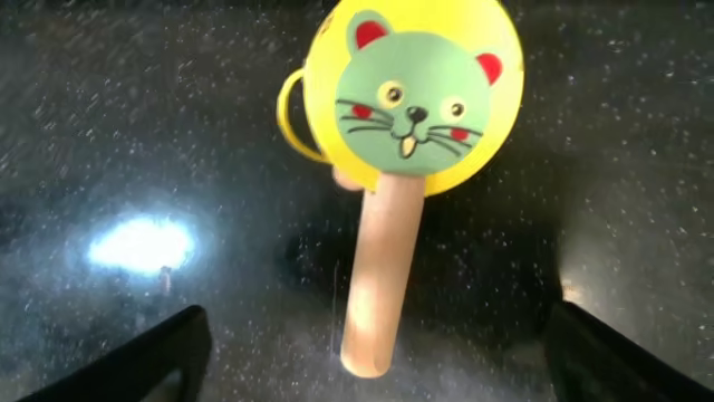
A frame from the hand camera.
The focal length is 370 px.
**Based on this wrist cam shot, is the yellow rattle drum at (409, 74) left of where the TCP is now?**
no

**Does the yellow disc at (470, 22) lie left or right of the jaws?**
Easy: right.

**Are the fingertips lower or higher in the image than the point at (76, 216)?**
In the image, the fingertips appear lower than the point at (76, 216).

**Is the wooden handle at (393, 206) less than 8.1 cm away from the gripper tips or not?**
yes

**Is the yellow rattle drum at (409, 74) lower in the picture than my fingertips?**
No.

